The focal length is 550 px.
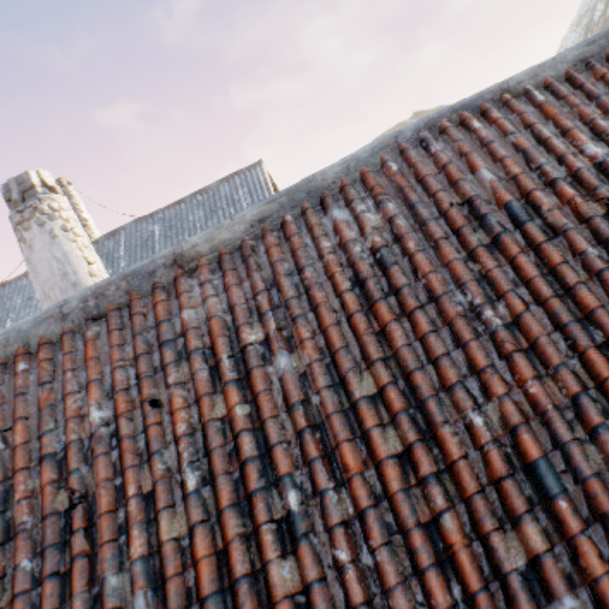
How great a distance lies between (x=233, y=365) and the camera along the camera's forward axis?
423 cm

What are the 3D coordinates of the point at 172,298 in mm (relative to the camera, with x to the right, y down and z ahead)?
(-1067, -91, 4777)

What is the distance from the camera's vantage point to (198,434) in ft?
13.5

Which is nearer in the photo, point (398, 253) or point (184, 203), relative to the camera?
point (398, 253)

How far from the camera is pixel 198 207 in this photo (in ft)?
56.3

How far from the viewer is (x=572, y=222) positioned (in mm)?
3767

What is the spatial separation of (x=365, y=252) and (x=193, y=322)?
1455 millimetres

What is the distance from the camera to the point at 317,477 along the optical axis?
11.8 ft

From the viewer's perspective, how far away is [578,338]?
337 cm

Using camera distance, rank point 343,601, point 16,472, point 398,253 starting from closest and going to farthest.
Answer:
point 343,601
point 398,253
point 16,472

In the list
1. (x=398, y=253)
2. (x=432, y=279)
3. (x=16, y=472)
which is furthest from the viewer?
(x=16, y=472)

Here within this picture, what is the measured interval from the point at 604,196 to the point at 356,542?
2.82 metres

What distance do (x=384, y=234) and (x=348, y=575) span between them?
2256mm

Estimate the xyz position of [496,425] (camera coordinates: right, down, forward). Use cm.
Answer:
(117, 71, 339)

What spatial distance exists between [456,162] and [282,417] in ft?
7.84

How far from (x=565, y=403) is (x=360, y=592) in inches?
60.8

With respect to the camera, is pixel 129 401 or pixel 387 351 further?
pixel 129 401

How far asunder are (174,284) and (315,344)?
1473 mm

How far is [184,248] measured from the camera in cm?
484

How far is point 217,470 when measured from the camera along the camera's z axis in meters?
3.88

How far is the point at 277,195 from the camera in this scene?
15.5 ft

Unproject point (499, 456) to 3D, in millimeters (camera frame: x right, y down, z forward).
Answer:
(1137, 852, 3268)

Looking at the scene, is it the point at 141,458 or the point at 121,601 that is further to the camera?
the point at 141,458
